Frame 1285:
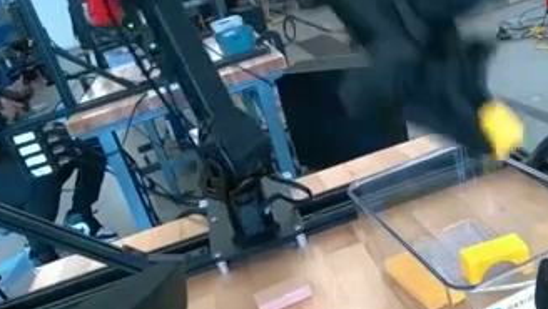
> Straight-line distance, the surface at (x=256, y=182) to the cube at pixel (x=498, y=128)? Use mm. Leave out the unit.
348
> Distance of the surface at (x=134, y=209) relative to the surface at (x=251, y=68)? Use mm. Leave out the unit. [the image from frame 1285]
661
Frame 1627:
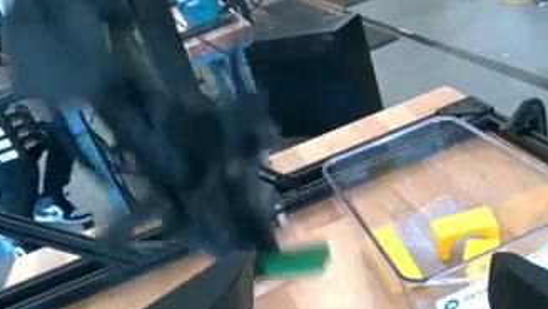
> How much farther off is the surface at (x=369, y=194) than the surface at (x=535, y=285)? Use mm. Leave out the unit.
588
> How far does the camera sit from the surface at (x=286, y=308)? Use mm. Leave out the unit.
544
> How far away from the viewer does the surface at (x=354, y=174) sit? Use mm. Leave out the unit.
689
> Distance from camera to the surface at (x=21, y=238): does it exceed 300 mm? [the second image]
Yes.
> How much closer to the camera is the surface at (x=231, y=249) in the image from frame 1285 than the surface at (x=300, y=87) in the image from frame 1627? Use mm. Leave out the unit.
2054
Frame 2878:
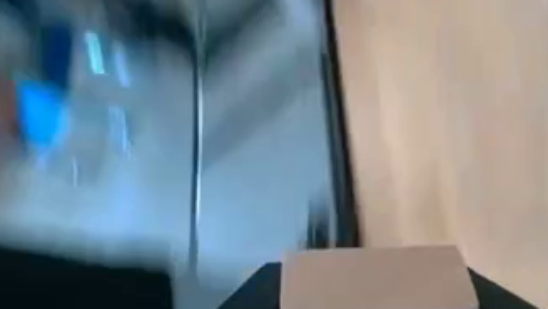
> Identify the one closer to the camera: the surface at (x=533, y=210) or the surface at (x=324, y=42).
surface at (x=533, y=210)
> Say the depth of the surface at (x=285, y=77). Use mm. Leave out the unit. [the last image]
757
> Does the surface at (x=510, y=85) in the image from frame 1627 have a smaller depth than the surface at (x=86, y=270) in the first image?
No.
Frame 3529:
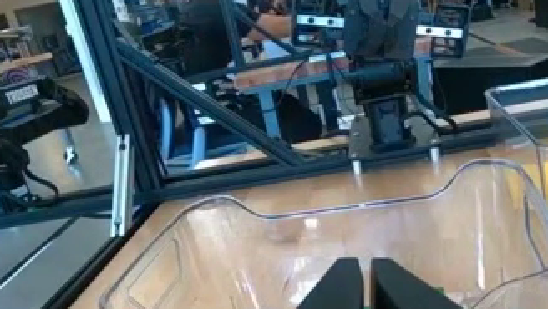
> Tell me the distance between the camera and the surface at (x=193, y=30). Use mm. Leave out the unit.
2184
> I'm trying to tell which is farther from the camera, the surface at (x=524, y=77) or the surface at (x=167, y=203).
surface at (x=524, y=77)
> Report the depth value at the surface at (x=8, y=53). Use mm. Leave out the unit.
4258
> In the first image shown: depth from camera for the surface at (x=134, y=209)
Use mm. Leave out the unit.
1985
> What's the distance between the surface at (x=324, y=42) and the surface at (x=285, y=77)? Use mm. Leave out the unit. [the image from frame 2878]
83
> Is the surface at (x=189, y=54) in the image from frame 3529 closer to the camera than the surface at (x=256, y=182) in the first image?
No.
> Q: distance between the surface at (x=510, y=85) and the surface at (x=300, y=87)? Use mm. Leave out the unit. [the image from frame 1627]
1085
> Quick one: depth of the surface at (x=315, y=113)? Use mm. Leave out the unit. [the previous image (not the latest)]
668
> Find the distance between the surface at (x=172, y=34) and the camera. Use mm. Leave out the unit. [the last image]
2129
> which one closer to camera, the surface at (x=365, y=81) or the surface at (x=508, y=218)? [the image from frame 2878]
surface at (x=508, y=218)
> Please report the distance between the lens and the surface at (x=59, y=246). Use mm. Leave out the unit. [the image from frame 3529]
3078
